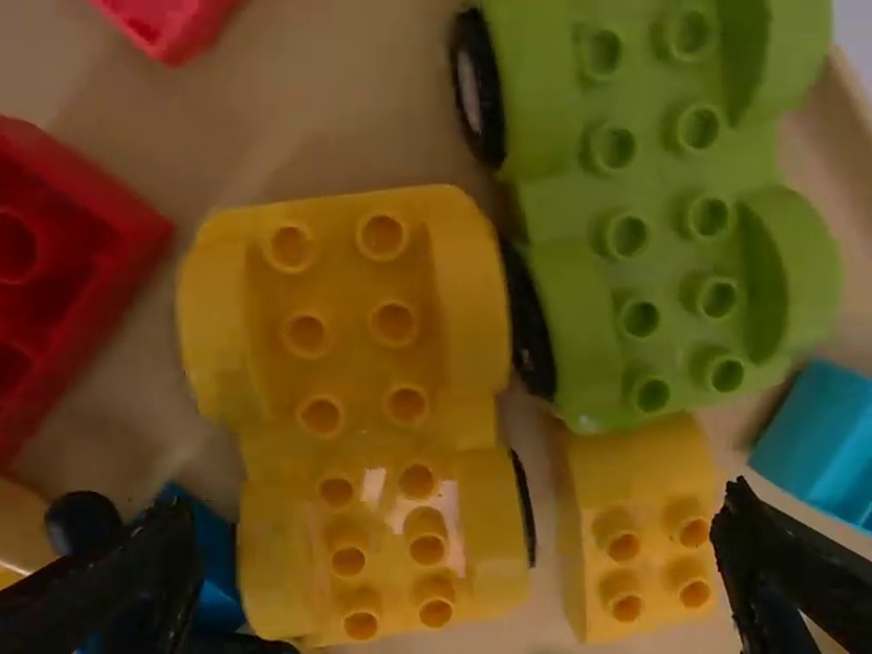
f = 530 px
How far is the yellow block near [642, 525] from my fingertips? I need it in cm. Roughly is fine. 5
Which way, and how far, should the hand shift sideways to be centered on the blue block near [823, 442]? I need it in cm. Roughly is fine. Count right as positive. 9
